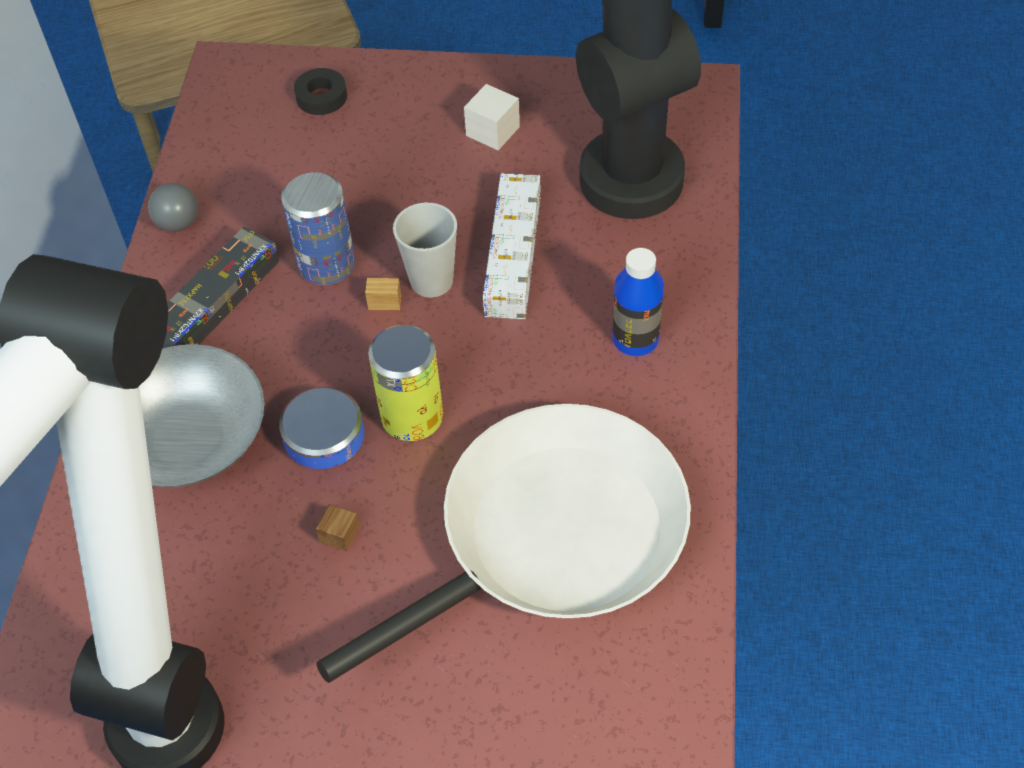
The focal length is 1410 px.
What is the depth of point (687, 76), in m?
1.504
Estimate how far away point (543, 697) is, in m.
1.305
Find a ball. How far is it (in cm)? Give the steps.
Pixel: (173, 207)
Edge pixels: (148, 207), (197, 207)
Apparent size = 197 - 148 = 49 px
Real size: about 5.5 cm
Depth = focal length * real size / apparent size = 1410 * 5.5 / 49 = 158.3 cm
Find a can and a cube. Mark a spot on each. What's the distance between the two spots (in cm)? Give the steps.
Can: pixel (406, 382), depth: about 138.1 cm
Cube: pixel (492, 117), depth: about 167.6 cm
Gap in the image plane: about 32.6 cm
Depth gap = 167.6 - 138.1 = 29.5 cm
Total distance = sqrt(gap in the image plane^2 + depth gap^2) = sqrt(32.6^2 + 29.5^2) = 44.0 cm
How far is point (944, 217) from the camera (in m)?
2.819
